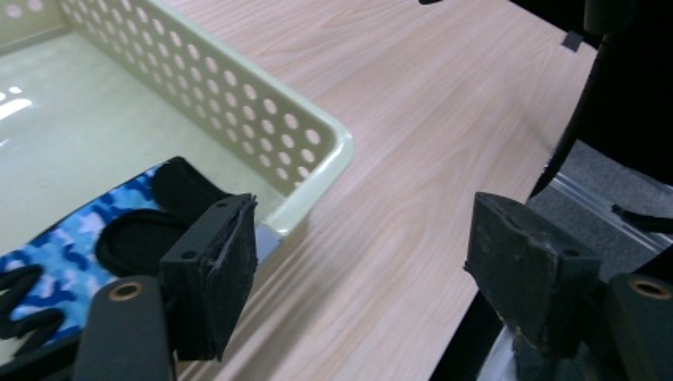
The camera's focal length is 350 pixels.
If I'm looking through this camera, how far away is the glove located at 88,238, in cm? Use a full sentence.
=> The glove located at 88,238 lies at roughly 18.0 cm from the camera.
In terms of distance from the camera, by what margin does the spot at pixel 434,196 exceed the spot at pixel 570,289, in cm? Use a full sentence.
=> How much farther the spot at pixel 434,196 is than the spot at pixel 570,289 from the camera: 20.2 cm.
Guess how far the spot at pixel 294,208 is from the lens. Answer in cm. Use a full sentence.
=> The camera is separated from the spot at pixel 294,208 by 14.2 cm.
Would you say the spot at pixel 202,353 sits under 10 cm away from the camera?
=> yes
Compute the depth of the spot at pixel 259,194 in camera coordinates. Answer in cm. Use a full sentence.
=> From the lens, the spot at pixel 259,194 is about 23.8 cm away.
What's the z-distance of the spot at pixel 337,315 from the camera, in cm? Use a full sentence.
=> The spot at pixel 337,315 lies at roughly 20.5 cm from the camera.
